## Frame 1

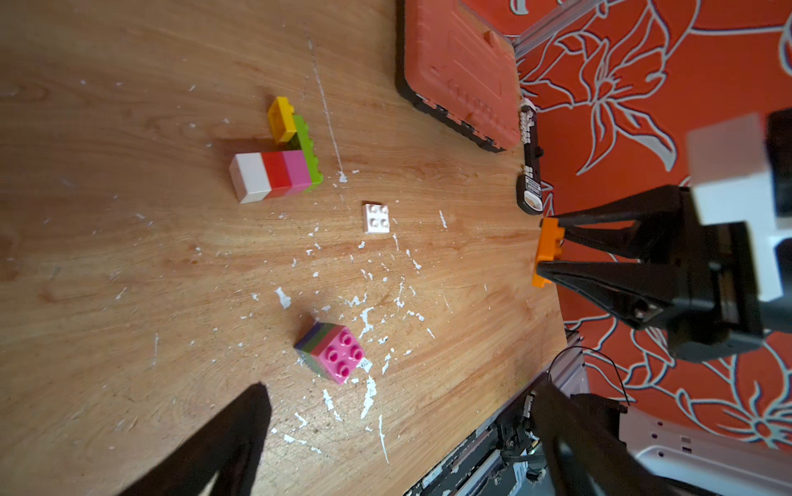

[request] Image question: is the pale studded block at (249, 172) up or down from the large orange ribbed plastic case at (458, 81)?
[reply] down
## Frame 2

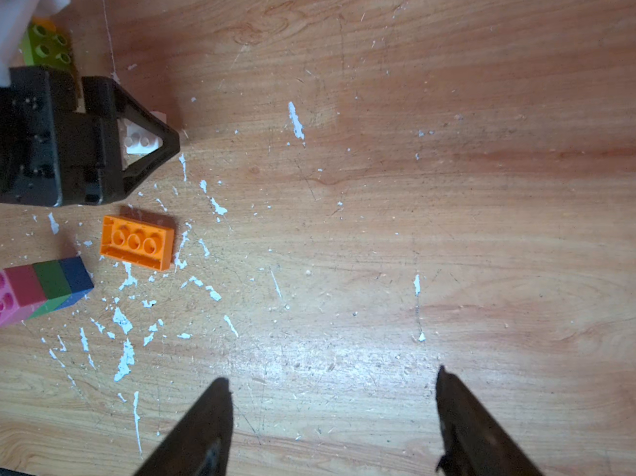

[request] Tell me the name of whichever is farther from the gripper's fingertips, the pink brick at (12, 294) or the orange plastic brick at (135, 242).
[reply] the pink brick
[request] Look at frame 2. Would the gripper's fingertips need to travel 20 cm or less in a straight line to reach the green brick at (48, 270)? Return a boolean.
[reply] false
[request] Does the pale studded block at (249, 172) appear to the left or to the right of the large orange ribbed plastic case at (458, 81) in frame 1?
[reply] left
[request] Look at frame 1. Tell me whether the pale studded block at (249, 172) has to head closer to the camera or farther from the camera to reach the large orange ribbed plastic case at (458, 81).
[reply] farther
